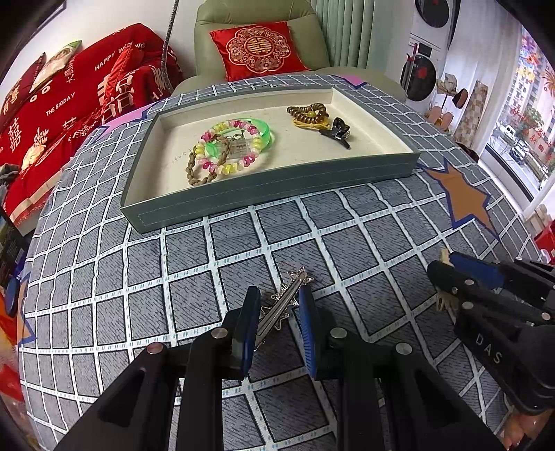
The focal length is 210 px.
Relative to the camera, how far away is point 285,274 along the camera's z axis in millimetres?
144

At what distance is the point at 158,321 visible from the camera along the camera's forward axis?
0.401ft

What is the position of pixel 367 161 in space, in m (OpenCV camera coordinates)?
(0.078, -0.067, 0.171)

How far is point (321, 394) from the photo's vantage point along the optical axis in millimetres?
99

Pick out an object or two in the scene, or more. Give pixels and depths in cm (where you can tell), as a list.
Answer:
- black clip [336, 134]: 22.2 cm
- red cushion [257, 49]
- silver star hair clip [283, 305]: 12.4 cm
- green bangle [260, 128]
- green tray [271, 194]: 17.4 cm

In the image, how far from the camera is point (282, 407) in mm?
95

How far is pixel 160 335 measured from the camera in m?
0.116

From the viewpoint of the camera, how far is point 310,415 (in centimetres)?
9.2

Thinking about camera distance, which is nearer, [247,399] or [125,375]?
[125,375]

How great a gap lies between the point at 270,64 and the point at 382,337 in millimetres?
1102

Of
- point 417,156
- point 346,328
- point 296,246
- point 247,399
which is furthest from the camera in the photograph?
point 417,156

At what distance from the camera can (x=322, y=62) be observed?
94.0cm

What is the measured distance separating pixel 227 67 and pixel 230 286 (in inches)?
42.07

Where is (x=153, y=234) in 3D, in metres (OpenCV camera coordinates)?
(-0.109, -0.002, 0.162)

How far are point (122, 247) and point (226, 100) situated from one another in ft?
0.829

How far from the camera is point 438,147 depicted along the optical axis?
266mm

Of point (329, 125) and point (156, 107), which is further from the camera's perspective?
point (156, 107)

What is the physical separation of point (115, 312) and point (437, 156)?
1.414 feet
